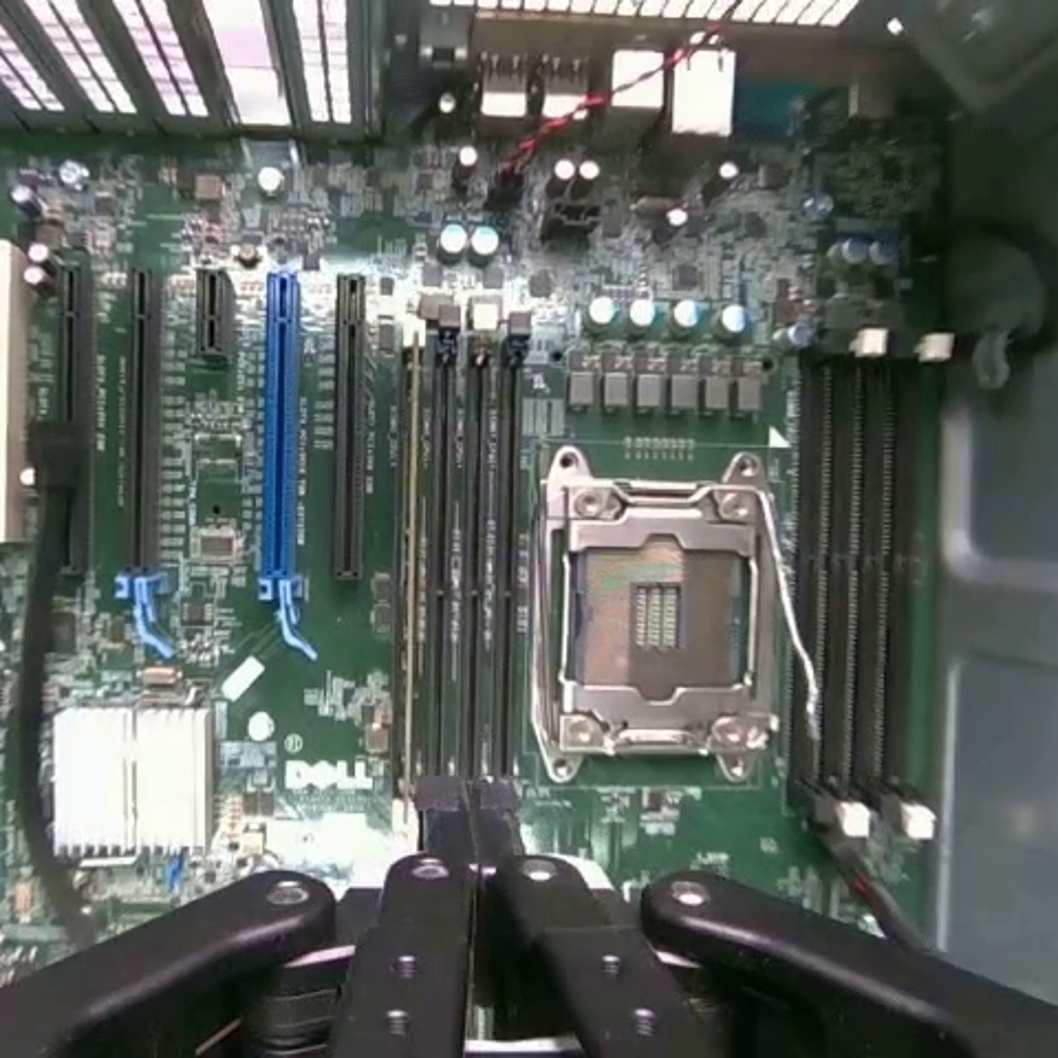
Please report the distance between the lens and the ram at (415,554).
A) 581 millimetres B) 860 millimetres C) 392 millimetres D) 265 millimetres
D) 265 millimetres

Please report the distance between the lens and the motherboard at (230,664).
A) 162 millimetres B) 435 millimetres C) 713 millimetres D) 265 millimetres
D) 265 millimetres

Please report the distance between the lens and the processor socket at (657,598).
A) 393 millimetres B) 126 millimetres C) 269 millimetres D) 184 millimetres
C) 269 millimetres

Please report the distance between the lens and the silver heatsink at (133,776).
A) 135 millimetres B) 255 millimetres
B) 255 millimetres

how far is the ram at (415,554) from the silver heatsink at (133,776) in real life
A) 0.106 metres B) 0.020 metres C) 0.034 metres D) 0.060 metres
A) 0.106 metres

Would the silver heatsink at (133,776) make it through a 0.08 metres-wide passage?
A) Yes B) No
A) Yes

